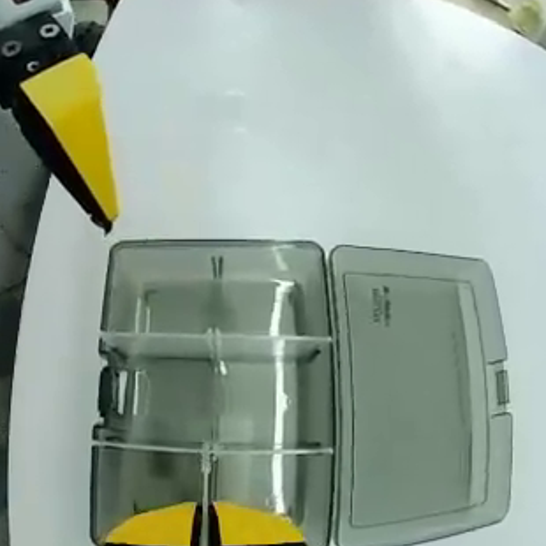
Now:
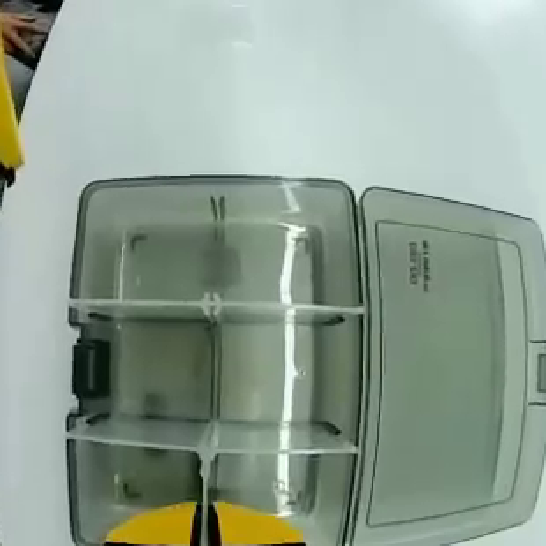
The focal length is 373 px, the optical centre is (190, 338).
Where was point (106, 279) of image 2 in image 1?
[126, 322]
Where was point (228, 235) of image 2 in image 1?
[225, 289]
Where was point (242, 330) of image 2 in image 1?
[237, 366]
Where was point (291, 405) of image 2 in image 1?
[282, 431]
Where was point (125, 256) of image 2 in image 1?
[140, 306]
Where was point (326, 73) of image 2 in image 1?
[308, 150]
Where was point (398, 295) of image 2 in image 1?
[365, 330]
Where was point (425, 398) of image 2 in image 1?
[394, 415]
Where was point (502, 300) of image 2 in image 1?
[460, 330]
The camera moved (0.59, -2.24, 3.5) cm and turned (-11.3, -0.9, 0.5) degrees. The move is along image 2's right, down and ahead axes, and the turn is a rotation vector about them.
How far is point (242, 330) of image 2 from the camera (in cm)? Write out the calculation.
Same point in image 1: (237, 366)
Lens distortion: small
Without the rotation = (237, 366) rotated by (11.3, 0.9, -0.5) degrees = (243, 292)
Parallax in y = 292 - 330 = -38 px
Pixels from centre = 292 - 338 = -46 px
Depth = (focal length × move down - pixels from centre × move ahead) / parallax = (373 × (-2.24) - (-46) × 3.5) / (-38) = (-835.52 - (-161)) / (-38) = -674.52 / (-38) = 17.8 cm
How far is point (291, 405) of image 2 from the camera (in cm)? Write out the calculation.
Same point in image 1: (282, 431)
Lens distortion: small
Without the rotation = (282, 431) rotated by (11.3, 0.9, -0.5) degrees = (286, 355)
Parallax in y = 355 - 405 = -50 px
Pixels from centre = 355 - 338 = 17 px
Depth = (focal length × move down - pixels from centre × move ahead) / parallax = (373 × (-2.24) - 17 × 3.5) / (-50) = (-835.52 - 59.5) / (-50) = -895.02 / (-50) = 17.9 cm
